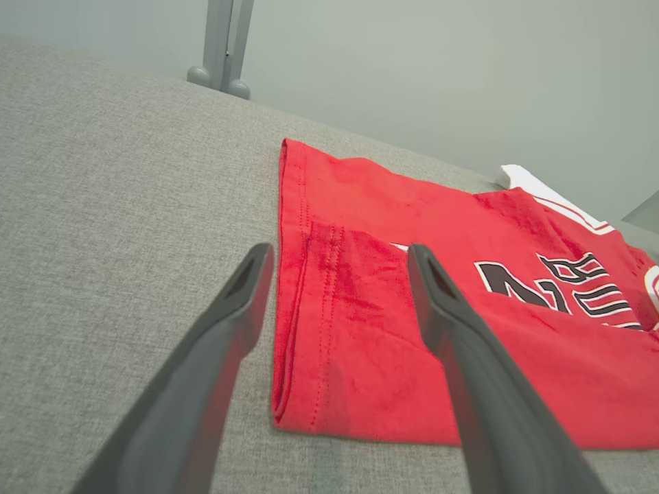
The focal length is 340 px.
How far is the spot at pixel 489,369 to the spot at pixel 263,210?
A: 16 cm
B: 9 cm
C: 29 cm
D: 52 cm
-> A: 16 cm
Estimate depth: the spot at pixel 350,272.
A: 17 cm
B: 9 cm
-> A: 17 cm
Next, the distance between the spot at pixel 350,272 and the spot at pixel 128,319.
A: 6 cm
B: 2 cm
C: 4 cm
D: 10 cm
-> D: 10 cm
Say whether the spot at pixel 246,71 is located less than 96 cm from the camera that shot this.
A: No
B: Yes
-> B: Yes
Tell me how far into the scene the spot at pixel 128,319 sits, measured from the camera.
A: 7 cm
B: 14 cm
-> B: 14 cm
